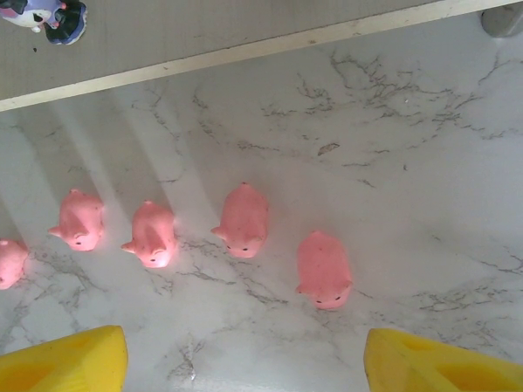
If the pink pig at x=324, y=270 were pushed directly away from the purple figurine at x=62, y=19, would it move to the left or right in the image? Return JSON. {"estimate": "right"}
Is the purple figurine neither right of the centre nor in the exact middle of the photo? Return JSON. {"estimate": "yes"}
